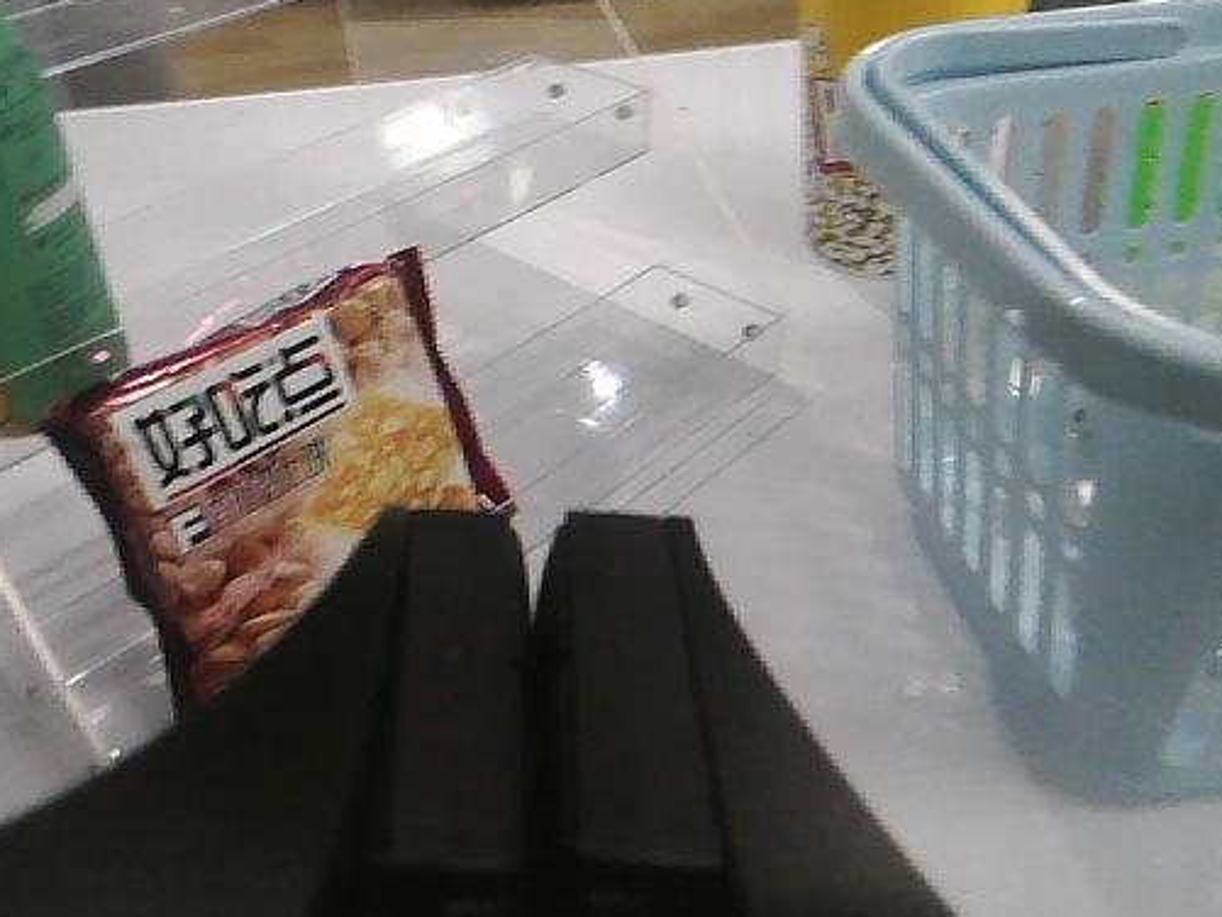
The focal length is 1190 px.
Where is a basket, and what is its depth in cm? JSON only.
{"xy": [1098, 171], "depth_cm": 45.7}
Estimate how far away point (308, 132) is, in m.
0.857
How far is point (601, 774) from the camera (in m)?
0.077
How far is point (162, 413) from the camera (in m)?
0.376
